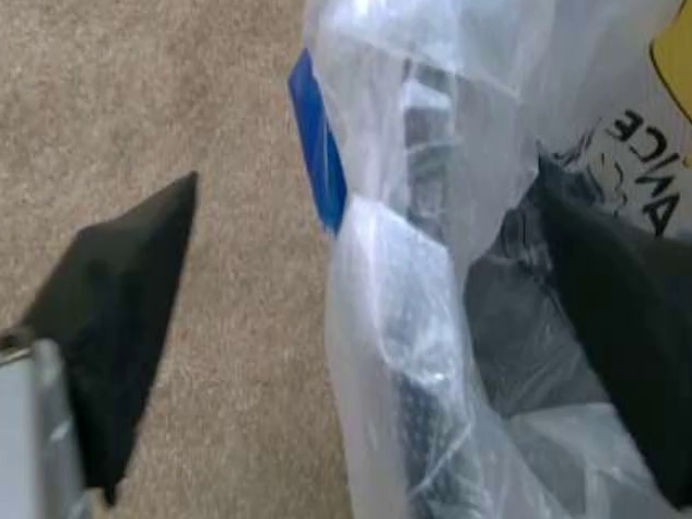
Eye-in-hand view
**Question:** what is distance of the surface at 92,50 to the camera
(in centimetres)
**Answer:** 34.3 cm

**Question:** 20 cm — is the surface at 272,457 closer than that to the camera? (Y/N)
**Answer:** N

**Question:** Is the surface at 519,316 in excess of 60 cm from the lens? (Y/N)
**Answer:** N

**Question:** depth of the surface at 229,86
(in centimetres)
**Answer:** 34.7 cm

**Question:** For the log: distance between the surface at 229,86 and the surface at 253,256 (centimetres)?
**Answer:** 8.7 cm

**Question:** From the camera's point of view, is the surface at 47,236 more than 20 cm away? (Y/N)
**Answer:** Y

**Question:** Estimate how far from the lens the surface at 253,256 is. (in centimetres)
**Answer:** 33.8 cm

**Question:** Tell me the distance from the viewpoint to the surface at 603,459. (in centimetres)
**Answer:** 32.5 cm

